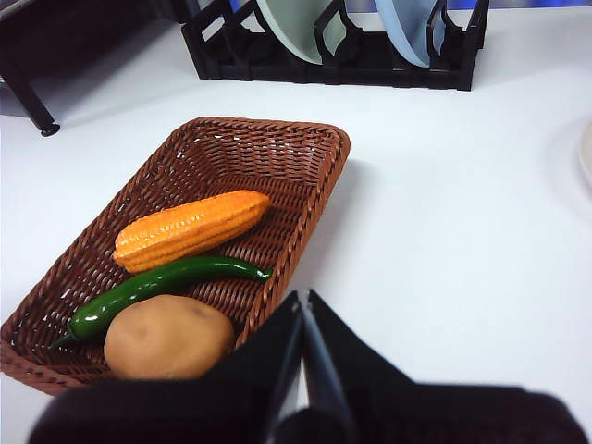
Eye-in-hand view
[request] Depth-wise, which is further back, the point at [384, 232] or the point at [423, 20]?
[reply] the point at [423, 20]
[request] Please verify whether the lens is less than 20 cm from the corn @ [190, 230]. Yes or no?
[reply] no
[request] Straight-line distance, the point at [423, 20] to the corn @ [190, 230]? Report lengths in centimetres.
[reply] roughly 40.9 cm
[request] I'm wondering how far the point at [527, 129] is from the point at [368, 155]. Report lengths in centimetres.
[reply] roughly 17.2 cm
